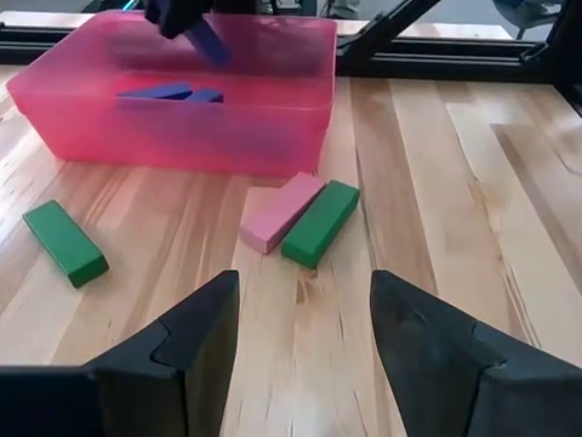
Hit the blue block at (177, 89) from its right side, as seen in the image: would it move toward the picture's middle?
No.
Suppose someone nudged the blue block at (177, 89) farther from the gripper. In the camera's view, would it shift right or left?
Left.
